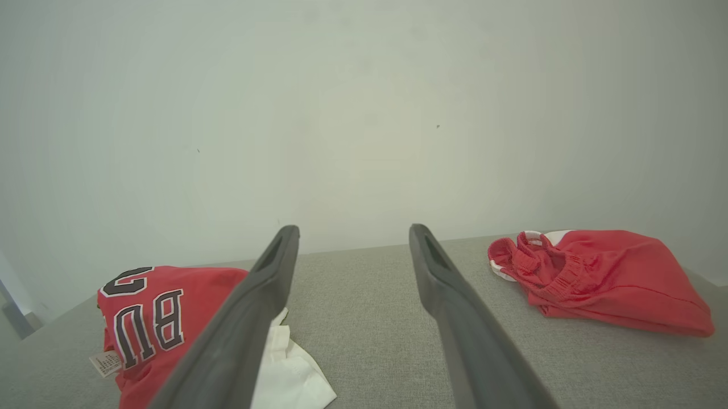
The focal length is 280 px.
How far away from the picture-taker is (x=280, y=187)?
2.101 feet

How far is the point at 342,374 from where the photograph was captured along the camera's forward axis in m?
0.262

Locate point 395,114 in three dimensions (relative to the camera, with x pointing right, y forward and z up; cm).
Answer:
(6.4, 56.3, 23.2)

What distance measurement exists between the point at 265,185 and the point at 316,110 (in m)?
0.204

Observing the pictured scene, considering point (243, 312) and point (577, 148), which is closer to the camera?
point (243, 312)

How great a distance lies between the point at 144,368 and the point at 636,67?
83.6cm

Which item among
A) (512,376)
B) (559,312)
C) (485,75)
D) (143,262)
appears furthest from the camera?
(143,262)

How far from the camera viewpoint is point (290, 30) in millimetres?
542

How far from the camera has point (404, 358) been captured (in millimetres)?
265

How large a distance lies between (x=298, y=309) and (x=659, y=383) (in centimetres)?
35.5

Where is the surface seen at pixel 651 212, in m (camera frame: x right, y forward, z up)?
(0.584, 0.542, 0.033)

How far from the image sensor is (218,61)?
0.575 meters

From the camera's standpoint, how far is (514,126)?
21.16 inches

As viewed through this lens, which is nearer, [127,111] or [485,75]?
[485,75]

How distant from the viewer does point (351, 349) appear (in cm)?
28.7

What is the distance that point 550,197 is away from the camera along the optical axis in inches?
22.26

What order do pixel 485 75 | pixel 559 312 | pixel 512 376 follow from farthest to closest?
pixel 485 75 > pixel 559 312 > pixel 512 376

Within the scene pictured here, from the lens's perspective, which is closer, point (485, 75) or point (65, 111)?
point (485, 75)

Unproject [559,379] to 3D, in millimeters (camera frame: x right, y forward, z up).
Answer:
(158, 221, -122)

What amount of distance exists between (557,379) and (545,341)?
0.040 meters

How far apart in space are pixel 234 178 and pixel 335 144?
0.253m

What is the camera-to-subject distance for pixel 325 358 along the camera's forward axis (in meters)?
0.283

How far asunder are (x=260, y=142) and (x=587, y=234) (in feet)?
1.987
